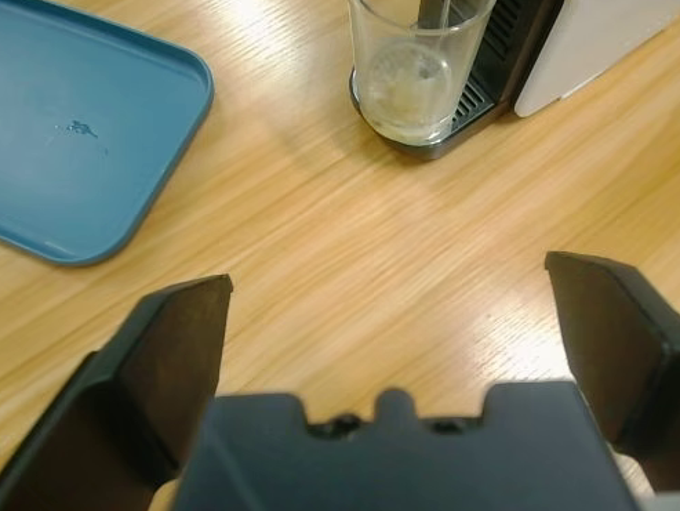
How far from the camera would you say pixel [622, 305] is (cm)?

7.9cm or so.

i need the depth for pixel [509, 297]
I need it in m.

Estimated at 0.255m.

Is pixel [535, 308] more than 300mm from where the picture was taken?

nope

